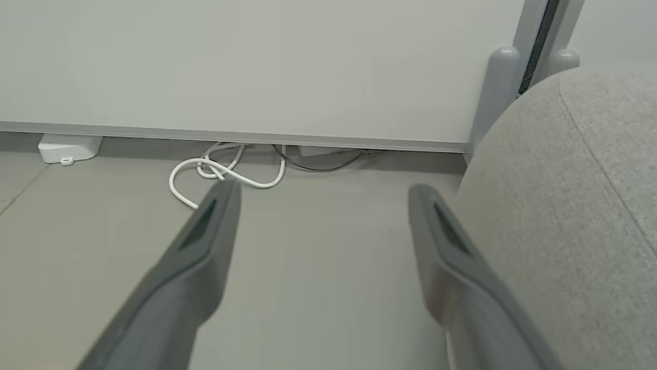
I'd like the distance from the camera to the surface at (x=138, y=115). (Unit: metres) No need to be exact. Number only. 0.69
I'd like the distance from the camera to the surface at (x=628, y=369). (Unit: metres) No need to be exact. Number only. 0.16
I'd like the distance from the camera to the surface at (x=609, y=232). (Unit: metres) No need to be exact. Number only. 0.20
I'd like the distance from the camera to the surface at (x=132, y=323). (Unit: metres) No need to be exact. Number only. 0.07
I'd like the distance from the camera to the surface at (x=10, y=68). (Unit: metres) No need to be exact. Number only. 0.65
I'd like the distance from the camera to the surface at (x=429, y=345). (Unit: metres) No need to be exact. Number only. 0.51
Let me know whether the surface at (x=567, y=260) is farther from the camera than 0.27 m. No.
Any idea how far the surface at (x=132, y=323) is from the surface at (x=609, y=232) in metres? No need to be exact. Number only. 0.21
